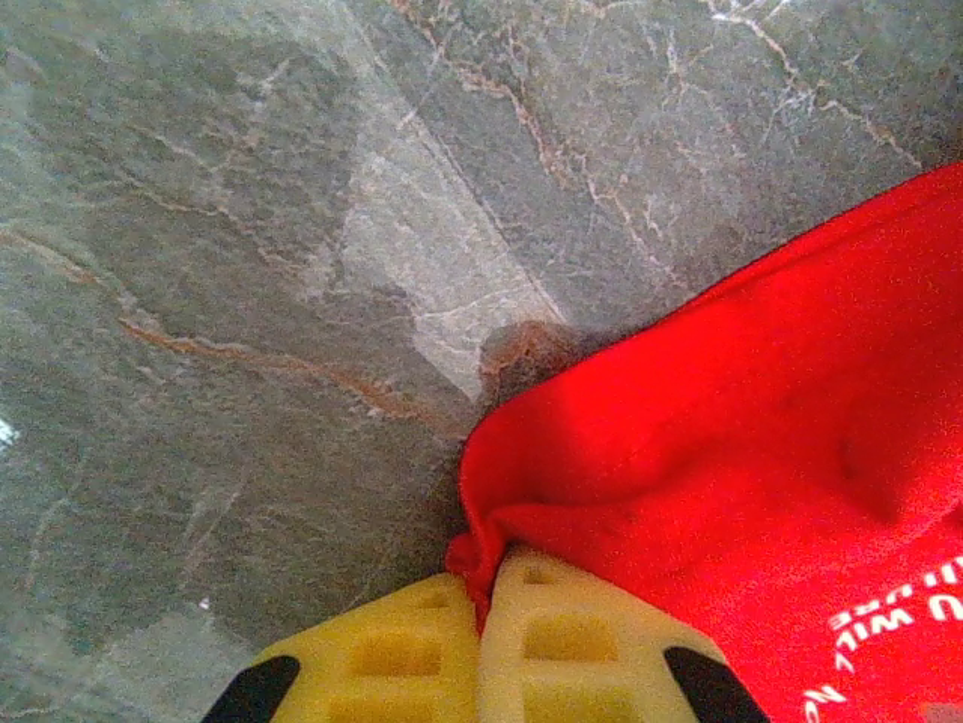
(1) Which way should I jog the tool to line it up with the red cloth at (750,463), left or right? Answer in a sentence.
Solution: Relative to the gripper, the red cloth is on the right.
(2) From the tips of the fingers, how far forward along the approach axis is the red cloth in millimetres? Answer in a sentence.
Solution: Only counting the approach direction, the red cloth is forward of the fingertip plane by 10 mm.
